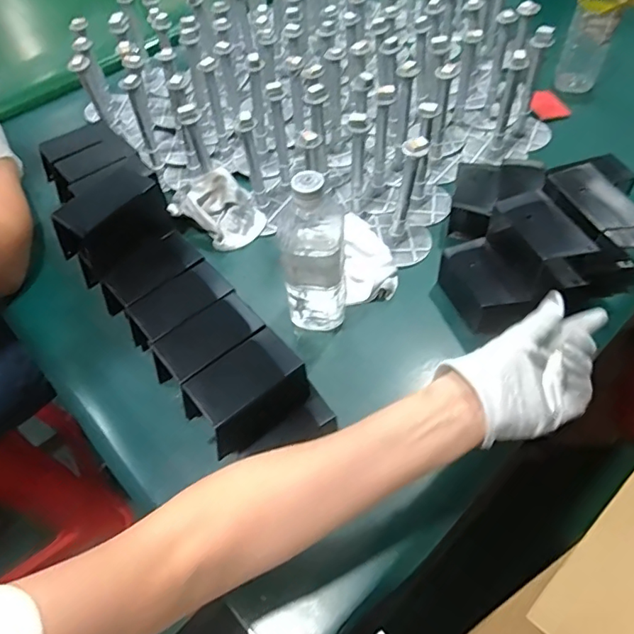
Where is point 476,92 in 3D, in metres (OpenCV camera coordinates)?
(0.280, -0.393, 0.876)

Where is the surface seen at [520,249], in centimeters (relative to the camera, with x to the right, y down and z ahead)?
(23.2, -7.6, 57.1)

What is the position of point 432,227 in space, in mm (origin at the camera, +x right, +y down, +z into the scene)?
(159, -123, 692)

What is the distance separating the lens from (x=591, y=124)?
822 mm

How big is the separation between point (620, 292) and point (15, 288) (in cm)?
77.0

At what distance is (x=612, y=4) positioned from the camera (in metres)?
0.76

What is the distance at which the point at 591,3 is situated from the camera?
2.531ft

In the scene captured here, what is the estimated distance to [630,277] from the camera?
609mm

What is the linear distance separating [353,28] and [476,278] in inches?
18.33

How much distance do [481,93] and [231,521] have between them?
2.724 feet

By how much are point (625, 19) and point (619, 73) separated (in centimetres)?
22.6

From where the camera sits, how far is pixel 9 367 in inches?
28.14

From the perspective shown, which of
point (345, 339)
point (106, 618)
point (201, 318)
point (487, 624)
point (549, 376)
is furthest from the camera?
point (487, 624)

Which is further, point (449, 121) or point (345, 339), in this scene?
point (449, 121)

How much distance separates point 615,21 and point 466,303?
57.4 cm

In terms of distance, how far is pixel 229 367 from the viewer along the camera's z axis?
44.2 cm

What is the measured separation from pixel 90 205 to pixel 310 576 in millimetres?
405

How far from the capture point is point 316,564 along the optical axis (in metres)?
0.45

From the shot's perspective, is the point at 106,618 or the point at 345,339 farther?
the point at 345,339

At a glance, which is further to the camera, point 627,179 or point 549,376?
point 627,179

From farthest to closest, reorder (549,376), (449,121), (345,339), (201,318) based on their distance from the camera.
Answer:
1. (449,121)
2. (345,339)
3. (201,318)
4. (549,376)

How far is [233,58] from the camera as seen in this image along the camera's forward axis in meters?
0.76

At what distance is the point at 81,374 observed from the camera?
23.05 inches
